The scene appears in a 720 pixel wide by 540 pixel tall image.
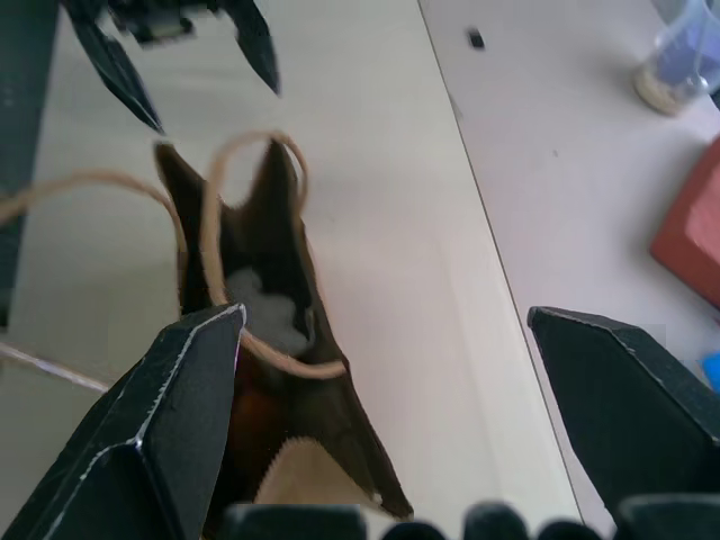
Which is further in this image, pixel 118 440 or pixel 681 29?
pixel 681 29

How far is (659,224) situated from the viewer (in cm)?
46.7

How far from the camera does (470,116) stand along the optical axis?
471mm

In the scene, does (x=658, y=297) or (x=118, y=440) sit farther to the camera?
(x=658, y=297)

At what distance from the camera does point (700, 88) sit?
20.93 inches

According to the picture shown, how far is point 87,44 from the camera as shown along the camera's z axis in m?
0.223

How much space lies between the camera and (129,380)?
65mm

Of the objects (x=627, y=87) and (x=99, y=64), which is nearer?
(x=99, y=64)

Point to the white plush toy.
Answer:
[270, 313]

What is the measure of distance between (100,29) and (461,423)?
343 millimetres

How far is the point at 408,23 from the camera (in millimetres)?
514

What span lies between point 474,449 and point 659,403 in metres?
0.299

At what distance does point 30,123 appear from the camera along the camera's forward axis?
340 millimetres

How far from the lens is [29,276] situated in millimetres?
299

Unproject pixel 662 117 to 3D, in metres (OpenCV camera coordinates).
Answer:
(0.381, -0.189, 0.544)

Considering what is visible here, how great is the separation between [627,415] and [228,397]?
7.1cm

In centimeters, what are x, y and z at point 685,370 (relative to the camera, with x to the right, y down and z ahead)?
(5.0, 1.5, 6.6)

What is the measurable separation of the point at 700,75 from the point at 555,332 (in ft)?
2.044
